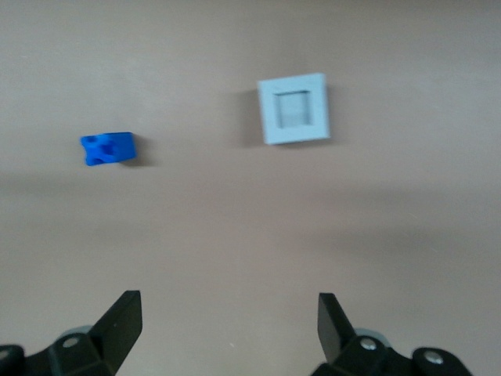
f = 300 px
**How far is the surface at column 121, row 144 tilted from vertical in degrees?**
5

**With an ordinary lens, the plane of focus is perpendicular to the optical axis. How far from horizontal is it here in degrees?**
12

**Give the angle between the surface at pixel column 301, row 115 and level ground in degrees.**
2

